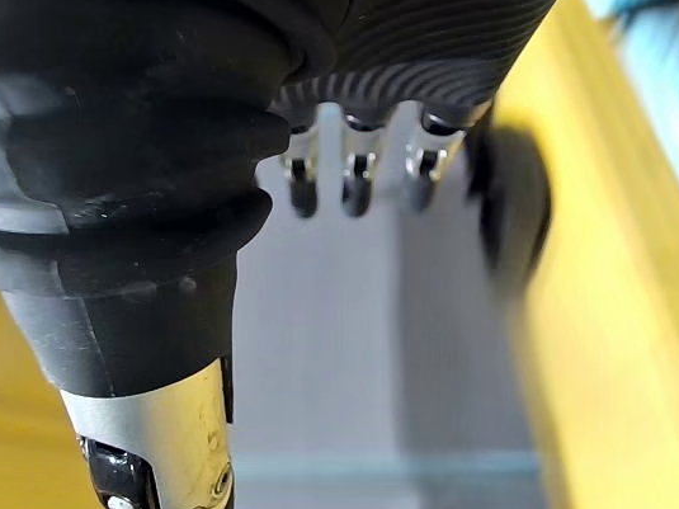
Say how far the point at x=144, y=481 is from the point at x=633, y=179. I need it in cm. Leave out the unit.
33
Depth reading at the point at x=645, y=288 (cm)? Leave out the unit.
25
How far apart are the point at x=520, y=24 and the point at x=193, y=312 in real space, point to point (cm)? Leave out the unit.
9
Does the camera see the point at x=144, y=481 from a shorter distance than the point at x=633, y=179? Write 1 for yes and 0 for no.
1
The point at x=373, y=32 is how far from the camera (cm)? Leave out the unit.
8
